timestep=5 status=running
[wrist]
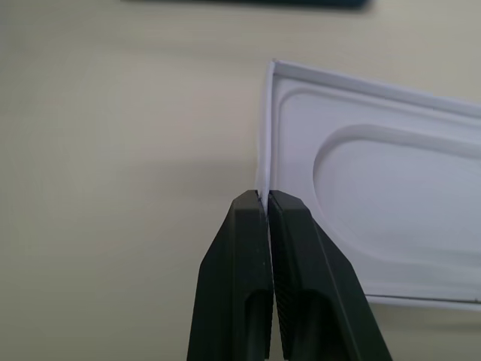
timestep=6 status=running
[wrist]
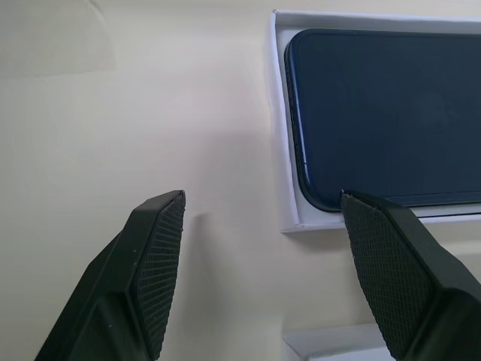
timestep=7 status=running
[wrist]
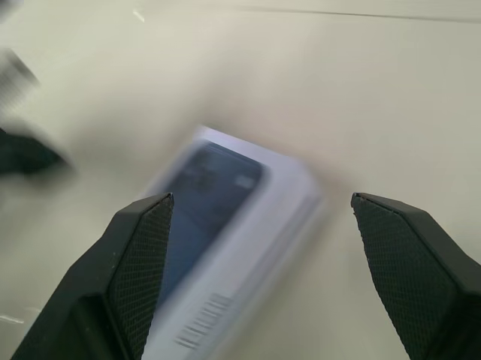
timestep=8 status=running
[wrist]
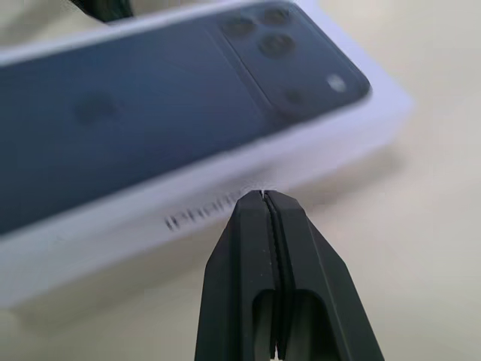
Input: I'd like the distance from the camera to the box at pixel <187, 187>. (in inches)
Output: 3.5
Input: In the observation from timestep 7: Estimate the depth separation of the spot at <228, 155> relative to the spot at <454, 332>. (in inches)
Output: 4.8
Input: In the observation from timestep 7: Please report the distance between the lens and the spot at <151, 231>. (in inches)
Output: 3.1
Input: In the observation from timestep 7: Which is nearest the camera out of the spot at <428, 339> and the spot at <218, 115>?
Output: spot at <428, 339>
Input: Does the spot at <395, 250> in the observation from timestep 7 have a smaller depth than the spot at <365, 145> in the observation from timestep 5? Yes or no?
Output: Yes
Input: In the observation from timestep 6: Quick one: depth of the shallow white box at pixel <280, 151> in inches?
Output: 4.7
